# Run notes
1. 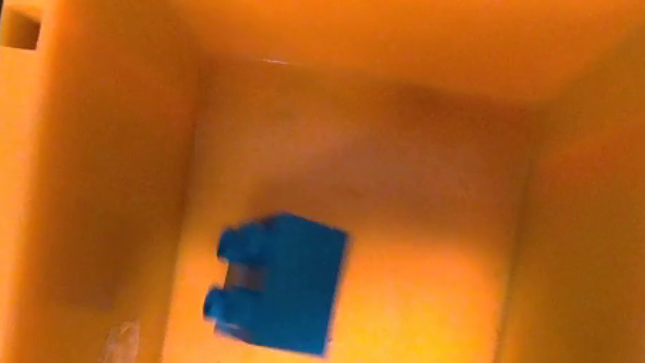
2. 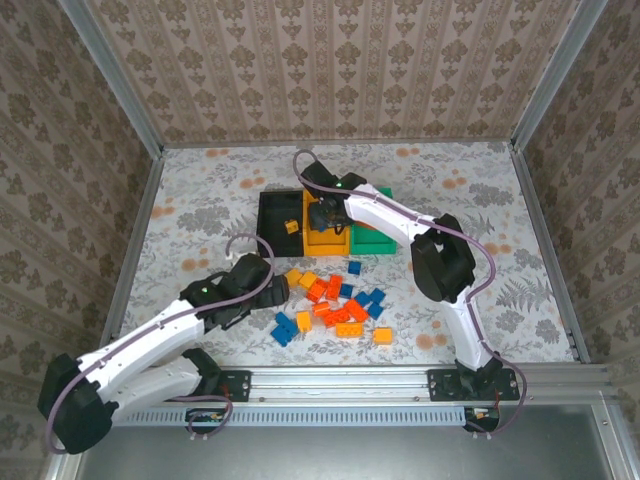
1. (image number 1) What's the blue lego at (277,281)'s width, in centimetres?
approximately 2.9 cm
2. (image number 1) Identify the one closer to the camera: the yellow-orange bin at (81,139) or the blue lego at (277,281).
the yellow-orange bin
